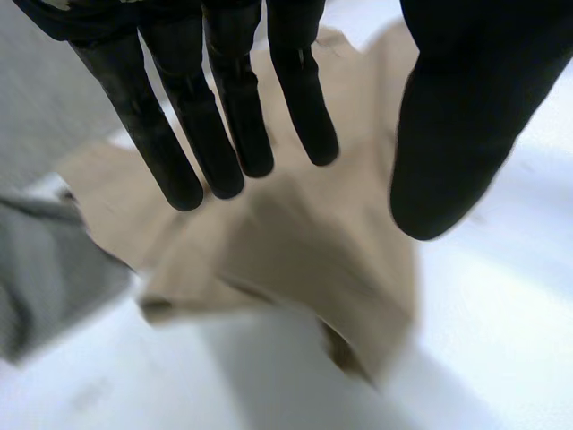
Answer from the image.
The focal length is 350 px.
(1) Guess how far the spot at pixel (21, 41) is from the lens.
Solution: 0.574 m
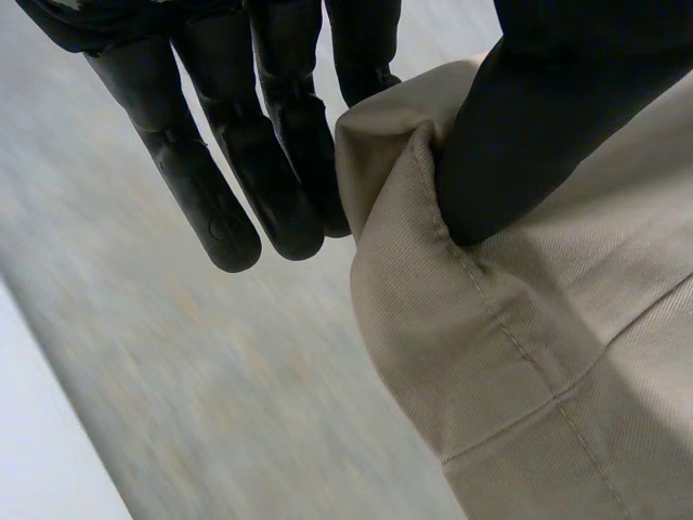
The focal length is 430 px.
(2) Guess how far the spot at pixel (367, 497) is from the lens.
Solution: 0.638 m
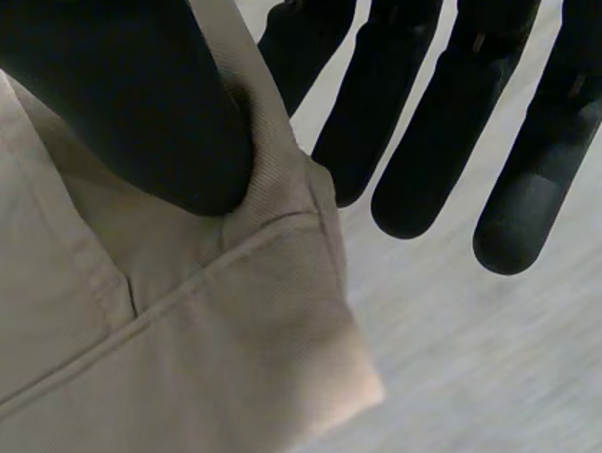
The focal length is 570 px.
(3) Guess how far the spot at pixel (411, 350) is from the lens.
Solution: 0.642 m
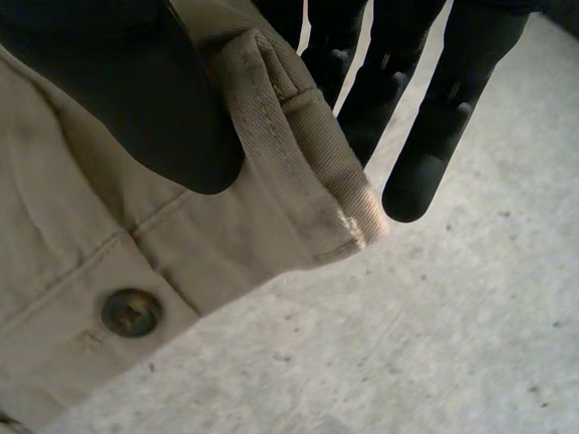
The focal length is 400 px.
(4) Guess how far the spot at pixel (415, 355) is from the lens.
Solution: 0.602 m
